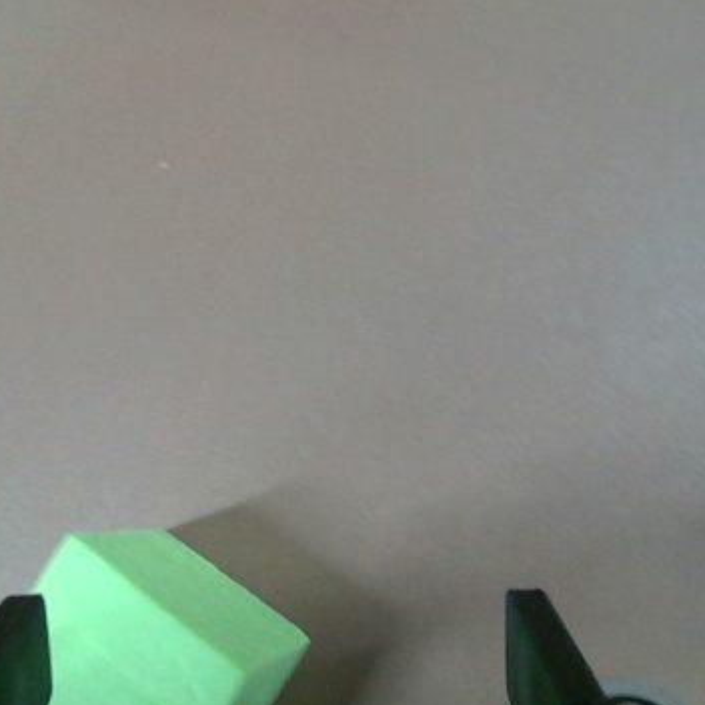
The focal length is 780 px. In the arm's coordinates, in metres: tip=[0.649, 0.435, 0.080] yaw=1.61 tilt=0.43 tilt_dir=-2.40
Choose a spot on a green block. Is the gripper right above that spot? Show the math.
Green block: at (173, 661)
Where the gripper would land: (368, 563)
Error right in the image ≈ -0.036 m
Error up in the image ≈ -0.018 m
Image right, in the arm's axes = (cos(yaw), sin(yaw)) = (cos(1.61), sin(1.61)) = (-0.039, 0.999)
Image up, in the arm's axes = (-sin(yaw), cos(yaw)) = (-0.999, -0.039)
Move = error right · image right + error up · image up = -0.036 · (-0.039, 0.999) + (-0.018) · (-0.999, -0.039) = (0.019, -0.035) m
New position = tip + move = (0.649, 0.435) + (0.019, -0.035) = (0.668, 0.400) m
Distance to move = √(0.019² + (-0.035)²) = 0.040 m
Lined up (within 0.02 m)? 0.040 ≥ 0.02, so no
